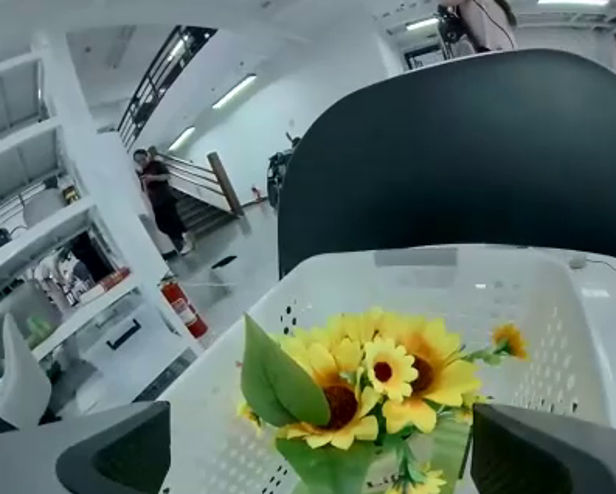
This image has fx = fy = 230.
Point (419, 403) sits 0.109 m from the camera.
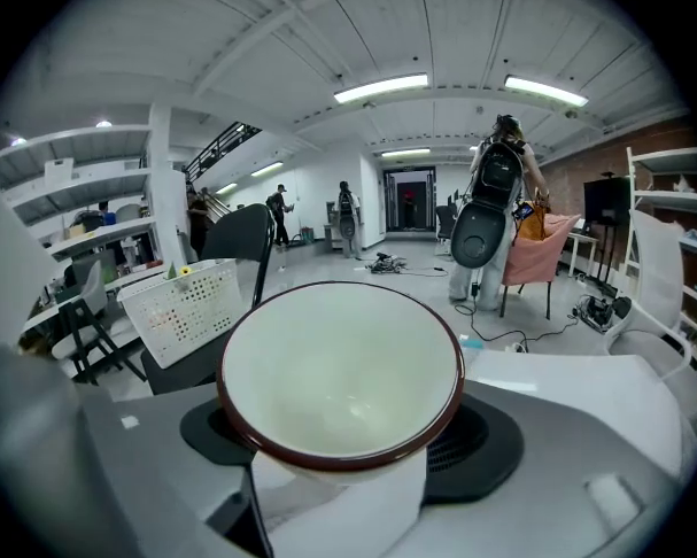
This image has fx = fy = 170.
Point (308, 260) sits 3.695 m from the camera.
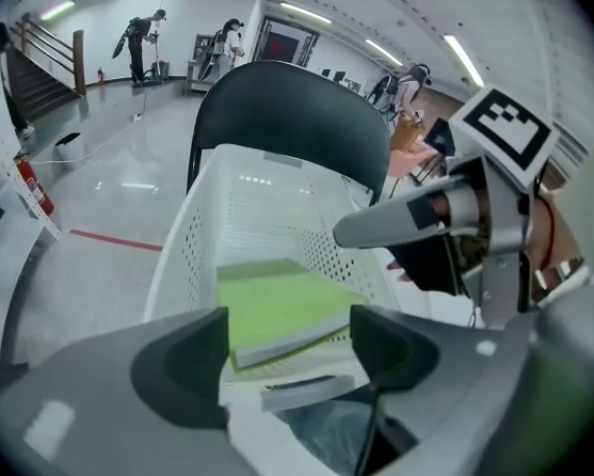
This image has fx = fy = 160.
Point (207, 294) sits 0.272 m from the camera.
